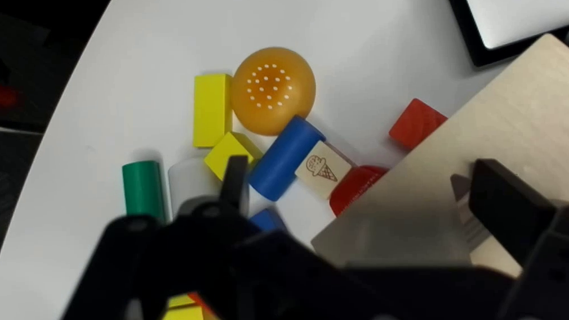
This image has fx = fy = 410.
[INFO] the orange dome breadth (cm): 6.7
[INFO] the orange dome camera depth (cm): 30.5
